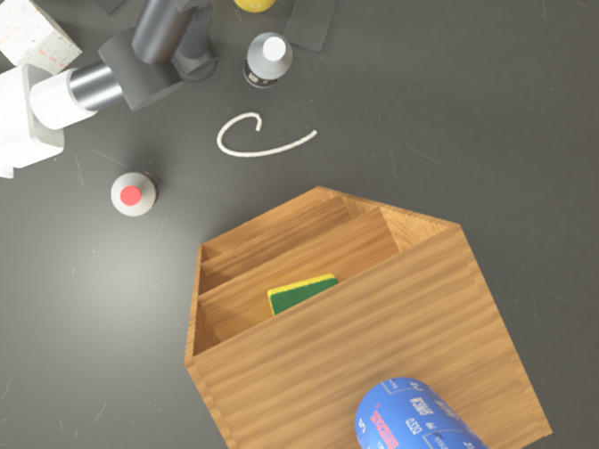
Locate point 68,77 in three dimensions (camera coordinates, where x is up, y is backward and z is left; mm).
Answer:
(143, -621, 226)

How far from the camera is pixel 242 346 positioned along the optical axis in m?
0.48

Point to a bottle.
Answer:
(135, 192)

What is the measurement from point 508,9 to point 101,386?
0.96 metres

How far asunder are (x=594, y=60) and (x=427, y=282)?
2.830 feet

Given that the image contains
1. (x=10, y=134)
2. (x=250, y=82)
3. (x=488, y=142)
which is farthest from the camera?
(x=488, y=142)

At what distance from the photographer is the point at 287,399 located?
1.593 ft

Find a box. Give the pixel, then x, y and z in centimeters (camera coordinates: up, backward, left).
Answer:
(29, 36), at (25.3, -85.0, 36.1)

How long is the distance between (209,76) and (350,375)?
2.266 ft

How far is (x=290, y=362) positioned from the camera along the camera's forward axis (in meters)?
0.48

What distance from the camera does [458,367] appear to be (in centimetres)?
50.2

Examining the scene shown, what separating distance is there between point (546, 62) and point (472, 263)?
789 mm

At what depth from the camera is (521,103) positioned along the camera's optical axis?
115.2 cm

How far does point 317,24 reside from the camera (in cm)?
108.0

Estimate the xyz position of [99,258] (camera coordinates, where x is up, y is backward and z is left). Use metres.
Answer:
(-0.058, -1.078, 0.339)

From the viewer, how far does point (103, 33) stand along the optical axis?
40.99 inches

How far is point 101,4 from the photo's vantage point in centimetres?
103.2

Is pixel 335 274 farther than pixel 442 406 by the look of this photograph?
Yes

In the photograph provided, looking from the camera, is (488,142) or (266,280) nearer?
(266,280)
